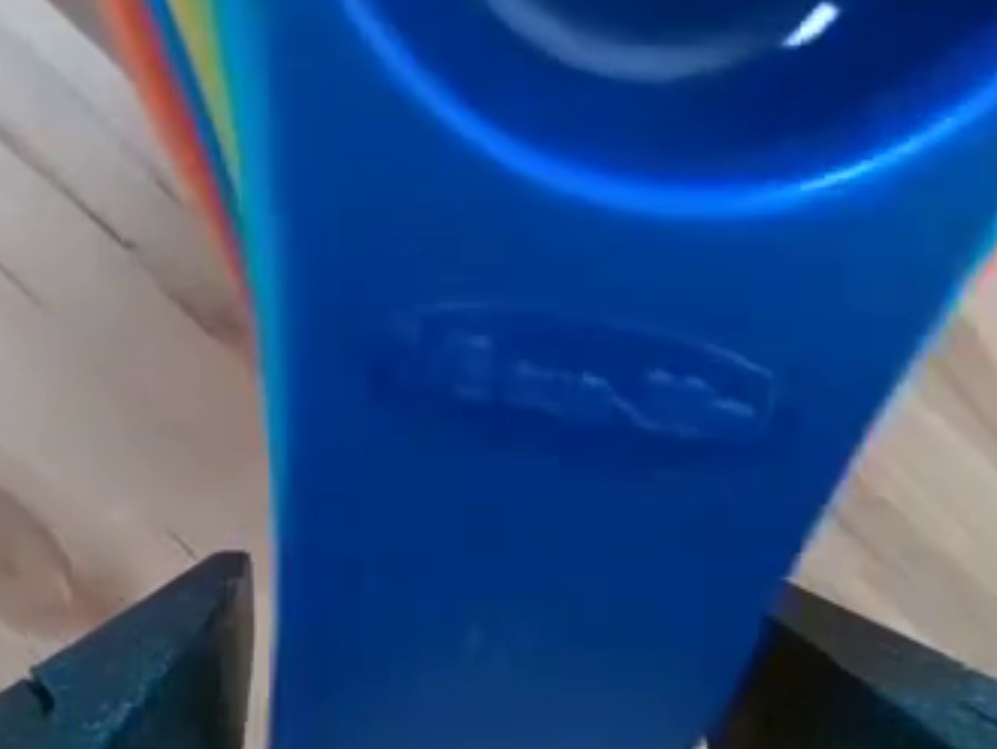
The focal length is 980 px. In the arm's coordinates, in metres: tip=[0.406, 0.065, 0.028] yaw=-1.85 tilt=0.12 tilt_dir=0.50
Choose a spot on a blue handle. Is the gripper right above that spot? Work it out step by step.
Blue handle: at (596, 312)
Where the gripper would land: (479, 590)
Error right in the picture ≈ 0.007 m
Error up in the picture ≈ 0.037 m
Picture right, in the arm's axes = (cos(yaw), sin(yaw)) = (cos(-1.85), sin(-1.85)) = (-0.276, -0.961)
Picture up, in the arm's axes = (-sin(yaw), cos(yaw)) = (0.961, -0.276)
Move = error right × picture right + error up × picture up = 0.007 × (-0.276, -0.961) + 0.037 × (0.961, -0.276) = (0.034, -0.017) m
New position = tip + move = (0.406, 0.065) + (0.034, -0.017) = (0.440, 0.048) m
Distance to move = √(0.034² + (-0.017)²) = 0.038 m
Lined up (within 0.02 m)? 0.038 ≥ 0.02, so no
